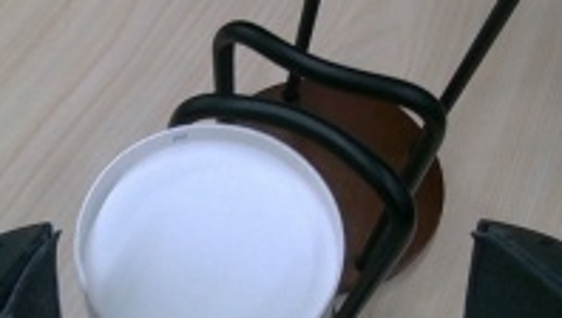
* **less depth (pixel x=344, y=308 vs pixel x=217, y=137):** Pixel x=217, y=137.
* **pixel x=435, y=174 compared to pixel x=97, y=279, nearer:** Pixel x=97, y=279.
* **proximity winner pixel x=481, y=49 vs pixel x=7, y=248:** Pixel x=7, y=248.
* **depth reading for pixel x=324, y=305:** 0.123 m.
